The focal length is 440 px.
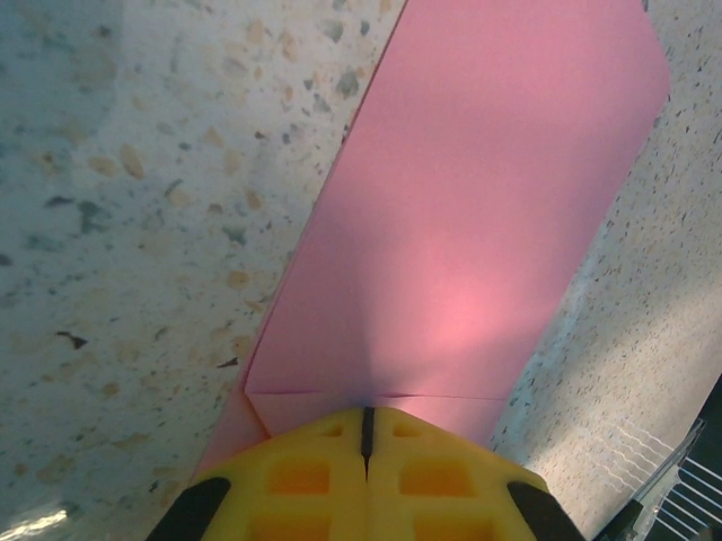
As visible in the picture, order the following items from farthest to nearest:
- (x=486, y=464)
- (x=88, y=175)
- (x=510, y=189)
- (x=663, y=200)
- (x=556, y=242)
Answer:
(x=663, y=200), (x=556, y=242), (x=510, y=189), (x=486, y=464), (x=88, y=175)

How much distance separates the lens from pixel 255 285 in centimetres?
6.4

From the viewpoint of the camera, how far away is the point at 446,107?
74mm

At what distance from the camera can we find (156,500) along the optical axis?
68 millimetres

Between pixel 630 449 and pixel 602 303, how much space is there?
0.732 ft

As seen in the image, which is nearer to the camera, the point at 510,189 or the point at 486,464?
the point at 486,464

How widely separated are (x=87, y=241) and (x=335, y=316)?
40mm

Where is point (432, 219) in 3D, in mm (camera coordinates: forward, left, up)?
(82, -13, 10)

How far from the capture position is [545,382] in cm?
15.4

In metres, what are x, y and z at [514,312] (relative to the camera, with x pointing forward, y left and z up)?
(0.118, -0.041, -0.012)

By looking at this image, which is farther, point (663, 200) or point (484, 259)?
point (663, 200)

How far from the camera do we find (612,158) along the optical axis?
0.119m

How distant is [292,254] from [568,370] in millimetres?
137

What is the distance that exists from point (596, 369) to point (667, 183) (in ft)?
0.263

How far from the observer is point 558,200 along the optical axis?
4.30 inches

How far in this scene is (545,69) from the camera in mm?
86

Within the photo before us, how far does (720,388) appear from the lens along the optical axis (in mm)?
542
